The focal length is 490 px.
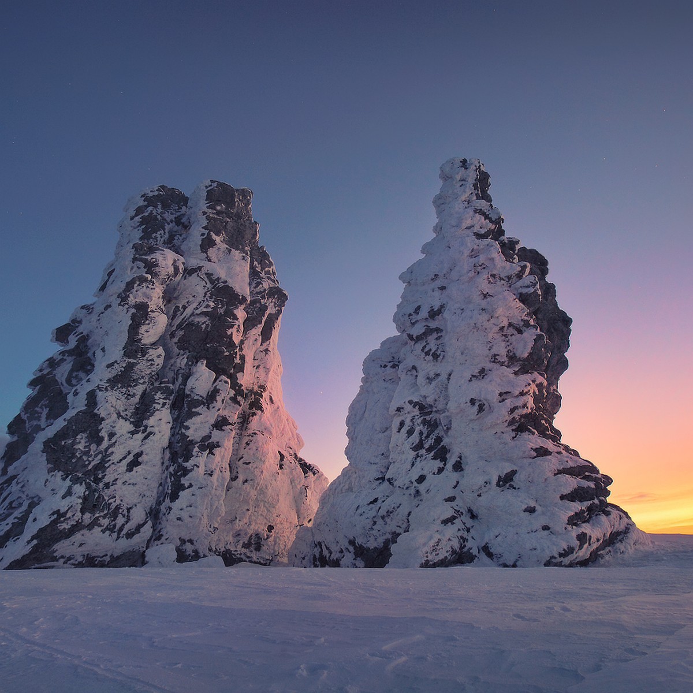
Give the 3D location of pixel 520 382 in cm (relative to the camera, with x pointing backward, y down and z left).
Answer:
(-1730, 124, -609)

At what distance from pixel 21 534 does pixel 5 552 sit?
742mm

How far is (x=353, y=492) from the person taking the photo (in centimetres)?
1908

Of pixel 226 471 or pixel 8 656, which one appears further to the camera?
pixel 226 471

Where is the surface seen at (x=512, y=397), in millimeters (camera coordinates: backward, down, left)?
(-16969, 1734, -5697)

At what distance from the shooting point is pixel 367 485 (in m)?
18.7

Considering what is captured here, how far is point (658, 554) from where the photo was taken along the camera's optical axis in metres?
14.6

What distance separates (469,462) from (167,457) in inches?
500

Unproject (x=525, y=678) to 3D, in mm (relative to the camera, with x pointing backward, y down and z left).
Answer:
(-3295, 2214, -1195)

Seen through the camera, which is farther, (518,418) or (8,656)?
(518,418)

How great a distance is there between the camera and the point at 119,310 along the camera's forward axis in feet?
71.6

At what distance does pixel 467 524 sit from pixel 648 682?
13221 mm

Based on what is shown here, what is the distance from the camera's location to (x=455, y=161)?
21.9 meters

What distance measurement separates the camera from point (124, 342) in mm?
21312

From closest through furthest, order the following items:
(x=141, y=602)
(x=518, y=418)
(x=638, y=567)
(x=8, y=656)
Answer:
1. (x=8, y=656)
2. (x=141, y=602)
3. (x=638, y=567)
4. (x=518, y=418)

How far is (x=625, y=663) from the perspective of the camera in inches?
140

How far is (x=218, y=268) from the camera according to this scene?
25.6 metres

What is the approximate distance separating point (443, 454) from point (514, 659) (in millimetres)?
13996

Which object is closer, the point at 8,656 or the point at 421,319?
the point at 8,656

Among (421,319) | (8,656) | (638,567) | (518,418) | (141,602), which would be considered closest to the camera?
(8,656)

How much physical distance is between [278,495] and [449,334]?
11943 mm

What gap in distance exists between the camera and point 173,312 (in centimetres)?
2397

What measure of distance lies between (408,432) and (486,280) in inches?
256
